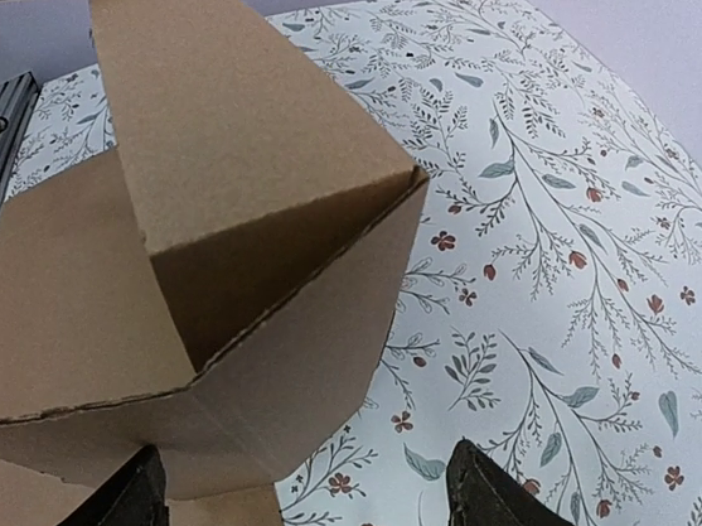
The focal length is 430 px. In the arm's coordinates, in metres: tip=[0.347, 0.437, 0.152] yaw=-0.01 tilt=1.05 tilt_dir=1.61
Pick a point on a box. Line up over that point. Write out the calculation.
Box: pixel (264, 240)
Where the gripper would land: (328, 492)
Offset right in the image ≈ -0.002 m
Offset up in the image ≈ 0.031 m
Image right, in the arm's axes = (cos(yaw), sin(yaw)) = (cos(-0.01), sin(-0.01)) = (1.000, -0.010)
Image up, in the arm's axes = (-sin(yaw), cos(yaw)) = (0.010, 1.000)
Move = offset right × image right + offset up × image up = -0.002 × (1.000, -0.010) + 0.031 × (0.010, 1.000) = (-0.002, 0.031) m
Target = tip + move = (0.347, 0.437) + (-0.002, 0.031) = (0.345, 0.468) m
Length of the move = √((-0.002)² + 0.031²) = 0.031 m
Lined up before the move (within 0.02 m)? 0.031 ≥ 0.02, so no
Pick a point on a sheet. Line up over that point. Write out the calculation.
Sheet: pixel (543, 343)
Where the gripper would land: (328, 492)
Offset right in the image ≈ 0.142 m
Offset up in the image ≈ 0.075 m
Image right, in the arm's axes = (cos(yaw), sin(yaw)) = (cos(-0.01), sin(-0.01)) = (1.000, -0.010)
Image up, in the arm's axes = (-sin(yaw), cos(yaw)) = (0.010, 1.000)
Move = offset right × image right + offset up × image up = 0.142 × (1.000, -0.010) + 0.075 × (0.010, 1.000) = (0.143, 0.074) m
Target = tip + move = (0.347, 0.437) + (0.143, 0.074) = (0.490, 0.511) m
Length of the move = √(0.143² + 0.074²) = 0.161 m
Lined up before the move (within 0.02 m)? 0.161 ≥ 0.02, so no
